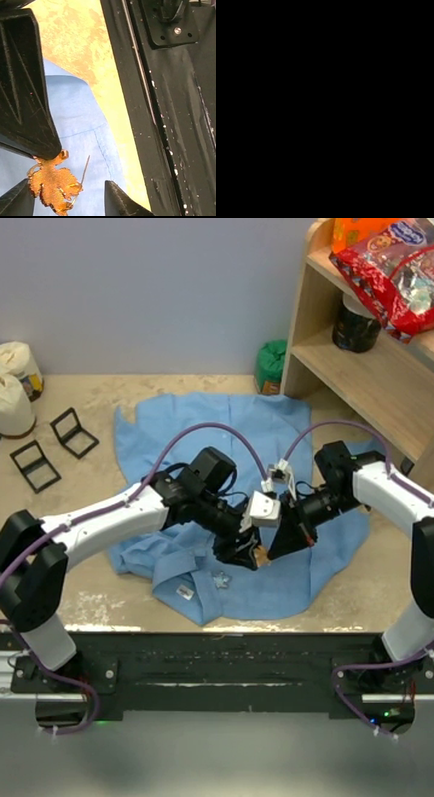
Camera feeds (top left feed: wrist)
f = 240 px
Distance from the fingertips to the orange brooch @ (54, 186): one centimetre.
